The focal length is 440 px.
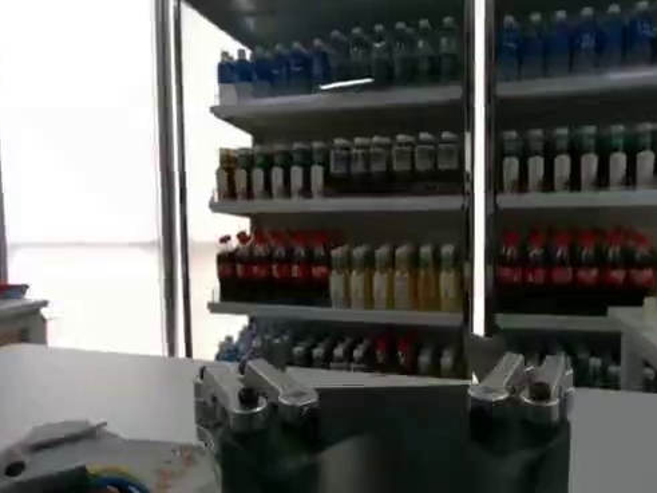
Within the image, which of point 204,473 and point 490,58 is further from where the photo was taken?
point 490,58

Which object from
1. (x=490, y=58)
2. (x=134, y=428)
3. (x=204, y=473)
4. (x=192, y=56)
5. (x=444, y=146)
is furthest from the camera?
(x=192, y=56)

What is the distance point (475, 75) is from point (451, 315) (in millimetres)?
686

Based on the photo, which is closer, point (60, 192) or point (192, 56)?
point (192, 56)

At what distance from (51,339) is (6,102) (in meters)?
1.42

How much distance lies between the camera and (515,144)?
128.8 cm

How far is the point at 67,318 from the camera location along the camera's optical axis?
2.75 metres

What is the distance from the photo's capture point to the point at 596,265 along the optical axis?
3.945 ft

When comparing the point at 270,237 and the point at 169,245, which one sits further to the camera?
the point at 169,245

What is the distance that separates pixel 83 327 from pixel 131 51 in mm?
1579

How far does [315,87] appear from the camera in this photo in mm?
1558

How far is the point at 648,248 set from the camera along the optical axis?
1.16 m

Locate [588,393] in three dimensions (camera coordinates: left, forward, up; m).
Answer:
(-0.344, 0.551, -0.194)

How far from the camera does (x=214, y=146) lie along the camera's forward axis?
7.606ft

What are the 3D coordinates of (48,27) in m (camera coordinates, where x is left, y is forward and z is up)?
(1.557, 2.637, 1.222)

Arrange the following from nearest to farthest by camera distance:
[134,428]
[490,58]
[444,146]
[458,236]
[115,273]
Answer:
[134,428] → [490,58] → [444,146] → [458,236] → [115,273]

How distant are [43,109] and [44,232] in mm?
708

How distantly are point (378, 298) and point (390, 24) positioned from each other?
1.00 metres

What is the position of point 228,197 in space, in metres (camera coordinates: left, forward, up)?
(0.354, 1.628, 0.174)

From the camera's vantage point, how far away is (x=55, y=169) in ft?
8.87

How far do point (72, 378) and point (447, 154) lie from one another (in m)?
1.13

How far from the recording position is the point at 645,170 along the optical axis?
1.17m

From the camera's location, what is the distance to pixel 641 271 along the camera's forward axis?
3.789ft
